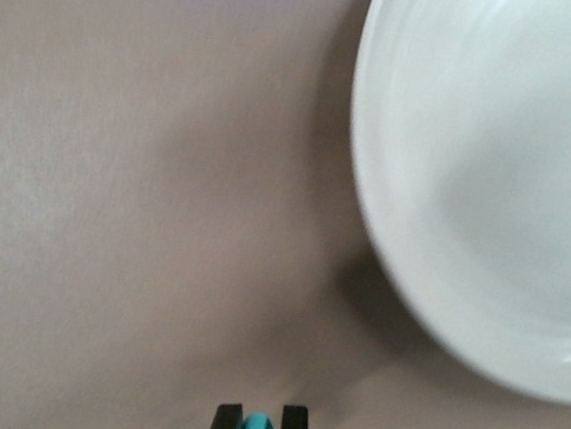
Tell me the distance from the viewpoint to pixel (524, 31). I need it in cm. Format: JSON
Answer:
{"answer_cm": 18.3}
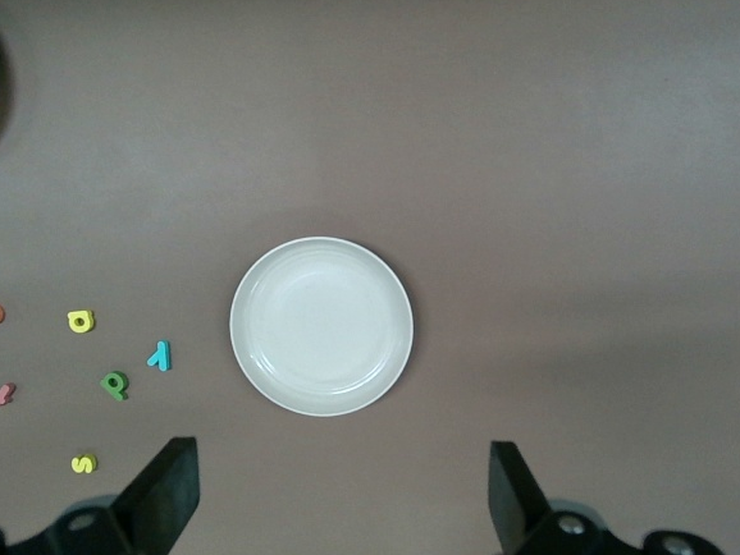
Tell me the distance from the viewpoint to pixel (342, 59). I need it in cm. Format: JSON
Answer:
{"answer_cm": 52.0}
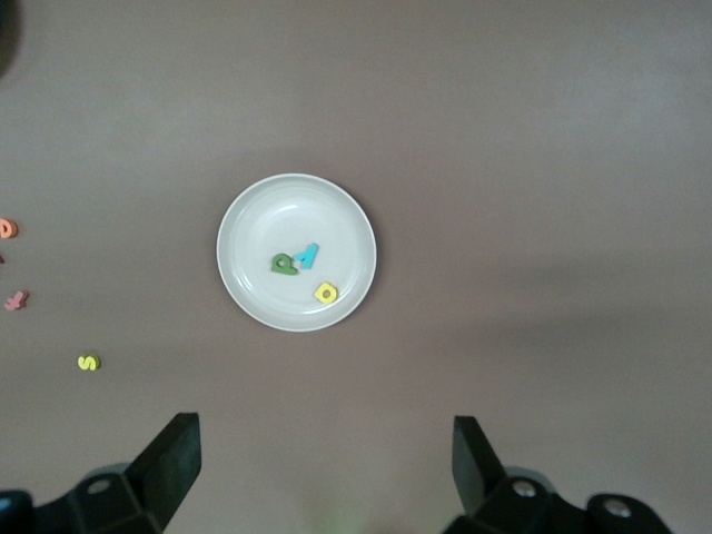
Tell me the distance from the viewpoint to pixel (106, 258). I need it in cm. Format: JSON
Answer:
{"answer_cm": 56.6}
